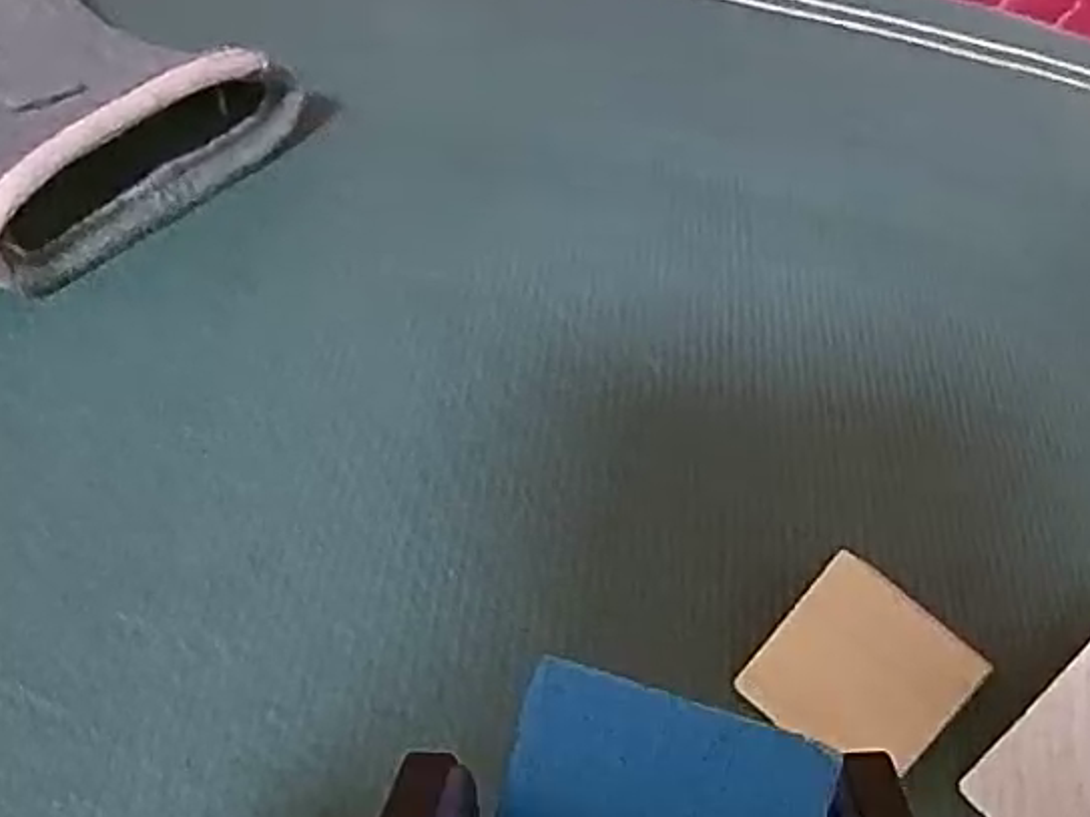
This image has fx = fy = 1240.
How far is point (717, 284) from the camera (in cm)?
26.4
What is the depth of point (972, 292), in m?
0.28
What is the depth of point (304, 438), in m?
0.21
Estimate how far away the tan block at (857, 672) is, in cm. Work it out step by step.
True span ≈ 3.0 cm
Edge pixels: (786, 615), (939, 738)
Span in pixels = √((939 − 786)² + (738 − 615)²) = 196 px
Distance from the camera = focal length × true span ÷ span in pixels = 1240 × 3.0 ÷ 196 = 19.0 cm
